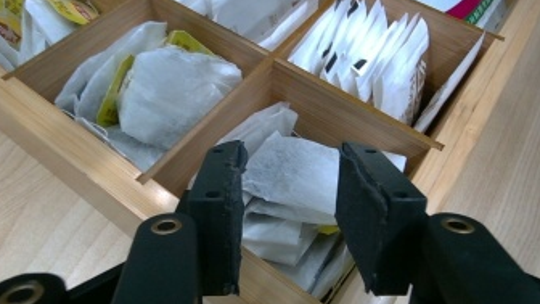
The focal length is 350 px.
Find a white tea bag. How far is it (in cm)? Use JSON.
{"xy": [180, 81], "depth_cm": 13.7}
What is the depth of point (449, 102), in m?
0.154
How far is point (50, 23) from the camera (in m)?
0.162
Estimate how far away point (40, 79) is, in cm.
13.3
